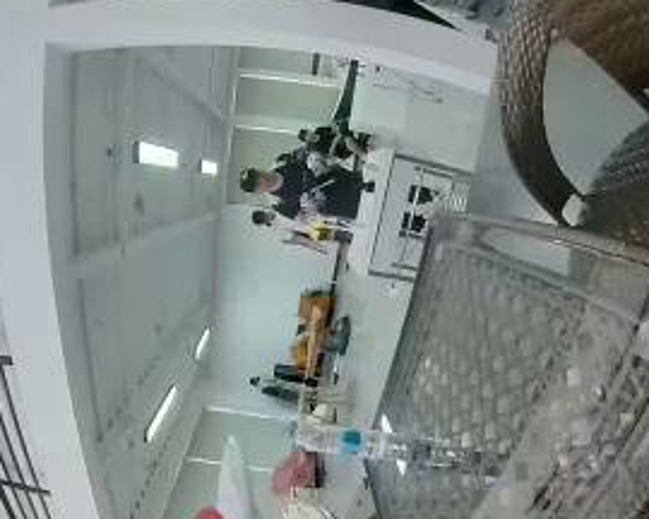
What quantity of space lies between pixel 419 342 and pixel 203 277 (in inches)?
219.43

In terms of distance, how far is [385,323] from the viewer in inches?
144.78

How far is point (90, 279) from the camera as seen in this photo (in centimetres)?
260.7

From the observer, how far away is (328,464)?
4.56 meters

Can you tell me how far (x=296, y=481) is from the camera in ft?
14.63

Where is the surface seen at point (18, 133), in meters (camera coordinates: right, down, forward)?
(-1.566, -0.807, 1.616)

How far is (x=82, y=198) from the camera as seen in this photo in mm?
2499

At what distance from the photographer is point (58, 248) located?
185.1 centimetres

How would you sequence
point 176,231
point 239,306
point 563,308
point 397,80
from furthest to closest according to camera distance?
1. point 239,306
2. point 176,231
3. point 397,80
4. point 563,308

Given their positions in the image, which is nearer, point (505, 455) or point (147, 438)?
point (505, 455)

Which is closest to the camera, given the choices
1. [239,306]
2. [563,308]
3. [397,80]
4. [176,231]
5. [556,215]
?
[563,308]

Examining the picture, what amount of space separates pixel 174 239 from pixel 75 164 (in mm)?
2185

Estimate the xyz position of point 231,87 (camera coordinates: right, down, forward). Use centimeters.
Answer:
(-144.6, -295.9, 616.0)

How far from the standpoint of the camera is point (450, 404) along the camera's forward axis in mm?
534

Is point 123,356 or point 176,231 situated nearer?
point 123,356

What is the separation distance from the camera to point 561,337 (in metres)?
0.35

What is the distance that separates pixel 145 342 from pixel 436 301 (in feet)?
13.05

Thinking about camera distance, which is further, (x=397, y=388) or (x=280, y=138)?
(x=280, y=138)

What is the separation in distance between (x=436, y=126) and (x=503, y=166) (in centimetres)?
179.7

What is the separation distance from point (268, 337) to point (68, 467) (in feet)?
14.29

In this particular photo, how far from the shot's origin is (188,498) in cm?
392.4

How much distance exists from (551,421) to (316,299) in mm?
5820

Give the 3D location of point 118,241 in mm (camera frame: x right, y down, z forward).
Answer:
(-1772, -245, 2966)
